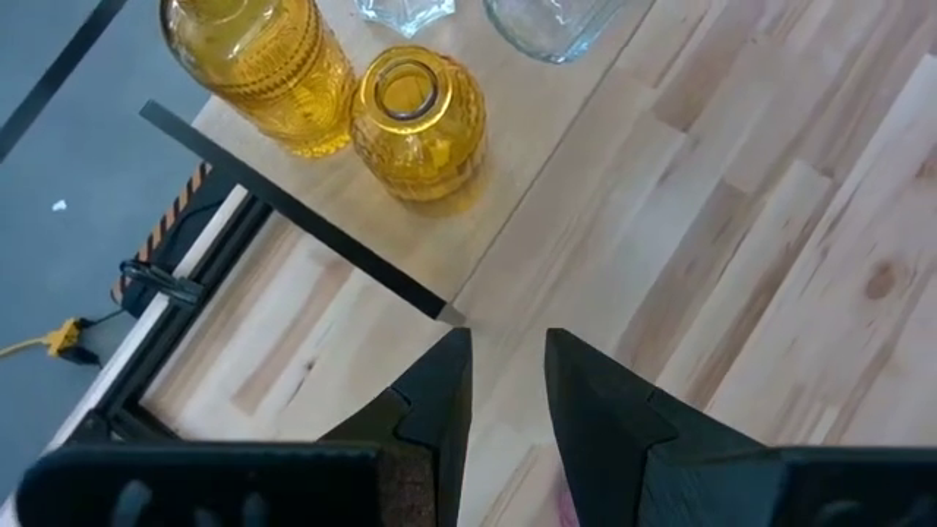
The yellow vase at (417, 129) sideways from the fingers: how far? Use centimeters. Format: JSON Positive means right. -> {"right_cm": -3.1}
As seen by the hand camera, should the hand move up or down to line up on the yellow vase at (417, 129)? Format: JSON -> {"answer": "up"}
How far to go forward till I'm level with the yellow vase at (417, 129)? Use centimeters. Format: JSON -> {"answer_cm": 9.4}
